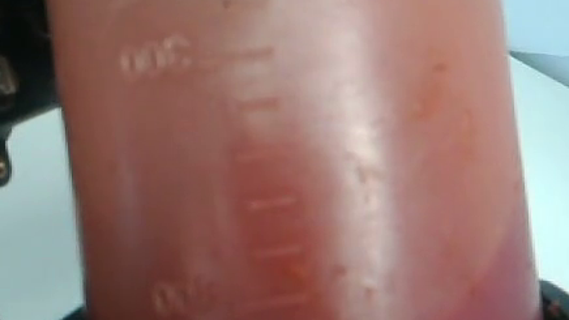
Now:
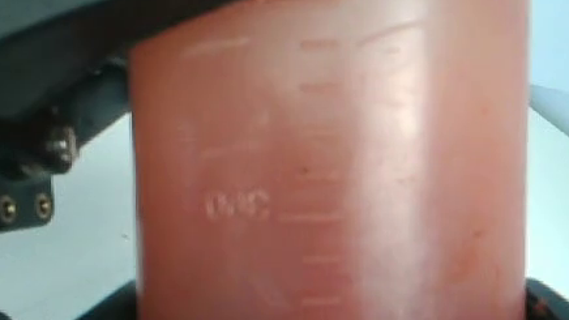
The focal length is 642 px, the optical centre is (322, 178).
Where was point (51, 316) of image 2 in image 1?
out of view
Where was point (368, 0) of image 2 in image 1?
out of view
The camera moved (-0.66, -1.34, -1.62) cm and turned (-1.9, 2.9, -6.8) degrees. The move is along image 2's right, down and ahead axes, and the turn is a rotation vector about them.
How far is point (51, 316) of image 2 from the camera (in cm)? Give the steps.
In image 1: out of view, so can't triangulate
Depth by eye ≈ 30.4 cm
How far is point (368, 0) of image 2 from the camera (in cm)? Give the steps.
In image 1: out of view, so can't triangulate
Depth by eye ≈ 8.2 cm
